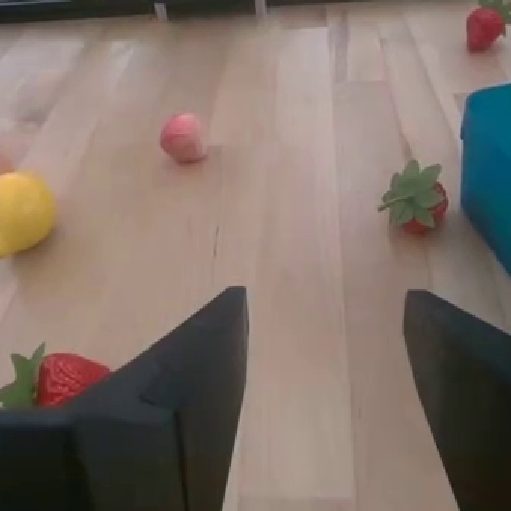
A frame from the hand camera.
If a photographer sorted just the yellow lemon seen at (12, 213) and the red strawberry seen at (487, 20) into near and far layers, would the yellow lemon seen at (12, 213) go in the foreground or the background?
the foreground

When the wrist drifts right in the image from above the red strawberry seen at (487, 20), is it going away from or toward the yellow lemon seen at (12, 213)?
away from

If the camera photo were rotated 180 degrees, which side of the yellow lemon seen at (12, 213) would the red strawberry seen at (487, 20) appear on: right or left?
left

